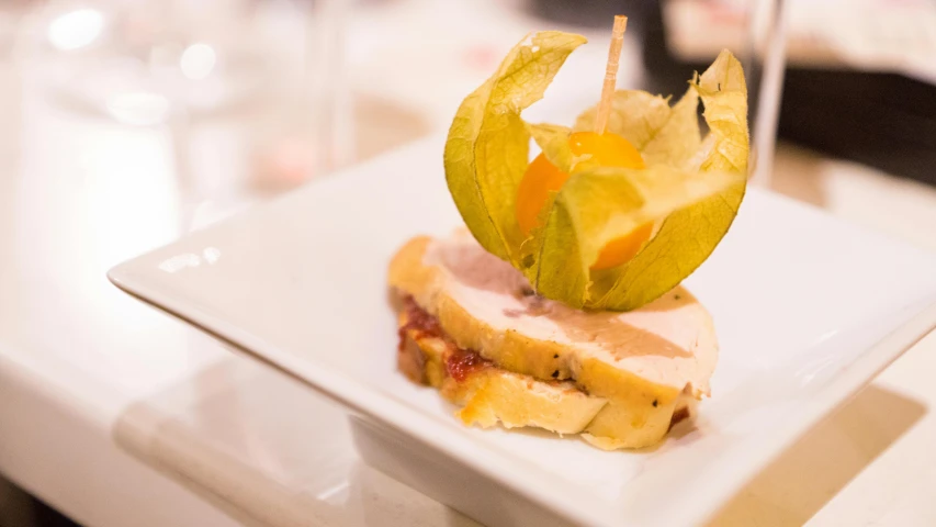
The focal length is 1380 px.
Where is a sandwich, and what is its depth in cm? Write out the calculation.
Location: (576, 255)
Opposite edges: (504, 426), (622, 24)
Size in pixels = √((622 − 504)² + (426 − 24)²) = 419 px
Physical size ≈ 6.1 cm
Distance from the camera = focal length × physical size ÷ size in pixels = 1380 × 6.1 ÷ 419 = 20.1 cm
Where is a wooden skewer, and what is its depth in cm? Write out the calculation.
Location: (610, 74)
Opposite edges: (599, 133), (622, 15)
Size in pixels = √((622 − 599)² + (133 − 15)²) = 120 px
Physical size ≈ 1.7 cm
Distance from the camera = focal length × physical size ÷ size in pixels = 1380 × 1.7 ÷ 120 = 19.6 cm
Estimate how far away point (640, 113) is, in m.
0.22
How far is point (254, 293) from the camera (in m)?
0.21
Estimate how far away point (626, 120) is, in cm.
22.2
